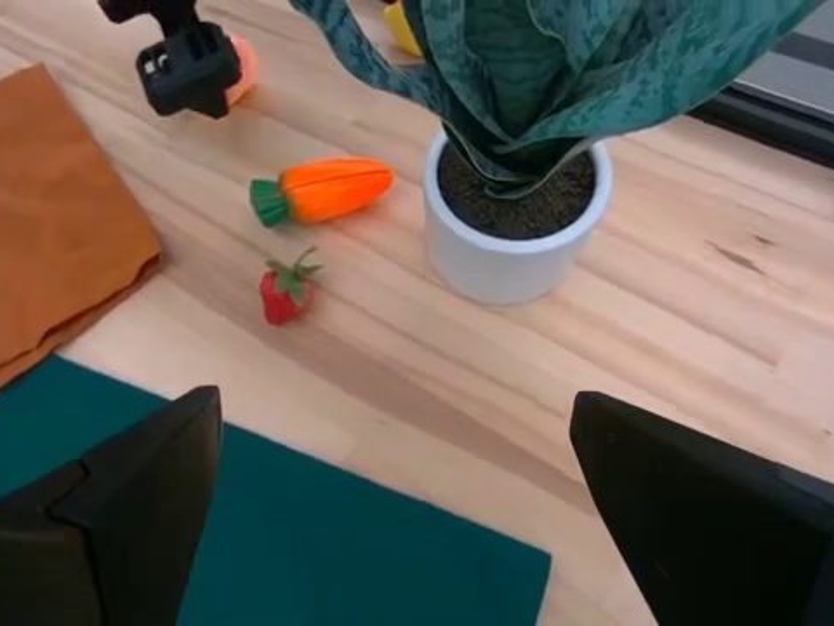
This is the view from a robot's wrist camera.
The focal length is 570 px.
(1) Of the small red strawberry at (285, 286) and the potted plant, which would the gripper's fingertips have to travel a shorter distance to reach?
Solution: potted plant
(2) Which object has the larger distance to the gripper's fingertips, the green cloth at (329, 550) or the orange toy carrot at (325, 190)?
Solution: orange toy carrot
